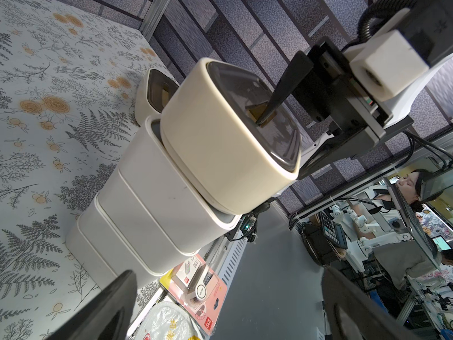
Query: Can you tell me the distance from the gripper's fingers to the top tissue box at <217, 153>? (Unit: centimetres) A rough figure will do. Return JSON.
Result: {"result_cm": 7}
